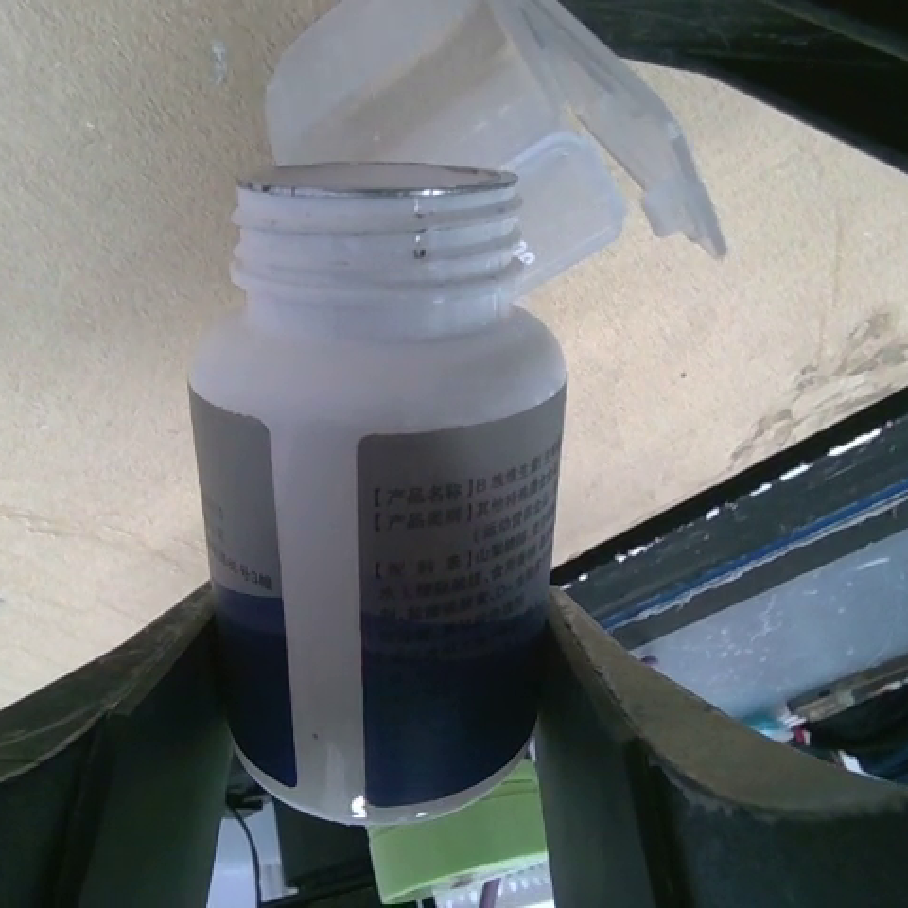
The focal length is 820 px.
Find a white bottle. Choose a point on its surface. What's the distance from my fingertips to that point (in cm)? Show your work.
Where the fingertips would meet: at (387, 593), depth ≈ 14.8 cm
White bottle: at (371, 530), depth ≈ 9.4 cm
Forward = object depth − fingertip depth = 9.4 − 14.8 = -5.4 cm
Right of the fingertips ≈ 0.1 cm
Down from the fingertips ≈ -1.6 cm
Distance = √(forward² + right² + down²) = √((-5.4)² + 0.1² + (-1.6)²) = 5.6 cm
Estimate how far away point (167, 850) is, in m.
0.098
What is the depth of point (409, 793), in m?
0.110
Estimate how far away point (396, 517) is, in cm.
9.3
